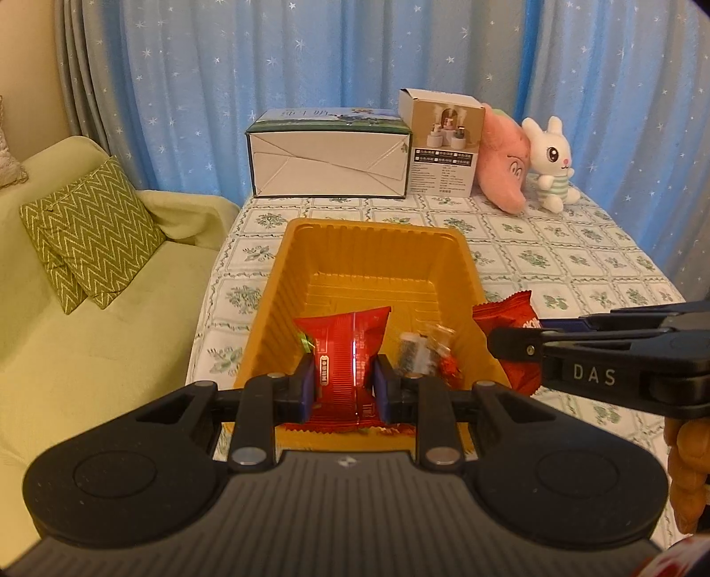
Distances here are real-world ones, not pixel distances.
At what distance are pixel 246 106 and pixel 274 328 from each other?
820mm

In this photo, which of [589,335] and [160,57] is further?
[160,57]

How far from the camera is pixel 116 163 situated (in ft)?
2.90

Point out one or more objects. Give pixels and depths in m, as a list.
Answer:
- red snack packet (342, 351): 0.143 m
- white bunny plush (553, 164): 0.518 m
- zigzag cushion (89, 231): 0.763 m
- pink plush (506, 164): 0.551 m
- orange plastic tray (368, 249): 0.401 m
- long white box (329, 156): 0.526 m

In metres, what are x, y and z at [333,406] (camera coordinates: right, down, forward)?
(-0.005, 0.053, 0.133)

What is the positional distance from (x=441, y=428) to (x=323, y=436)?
0.15 meters

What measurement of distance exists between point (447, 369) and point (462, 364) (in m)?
0.03

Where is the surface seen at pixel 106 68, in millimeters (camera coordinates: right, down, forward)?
(-848, -749, 748)

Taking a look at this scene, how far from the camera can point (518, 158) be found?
55.2cm

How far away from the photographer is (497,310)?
189 mm

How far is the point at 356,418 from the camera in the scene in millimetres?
131

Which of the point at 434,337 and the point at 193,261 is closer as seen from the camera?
the point at 434,337

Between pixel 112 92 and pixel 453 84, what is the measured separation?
44.43 inches

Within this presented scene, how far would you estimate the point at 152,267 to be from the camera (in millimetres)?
935

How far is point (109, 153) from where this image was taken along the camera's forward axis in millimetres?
983

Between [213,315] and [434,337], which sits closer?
[434,337]

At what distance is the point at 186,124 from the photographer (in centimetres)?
93.1

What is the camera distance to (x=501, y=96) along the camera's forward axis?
0.63m
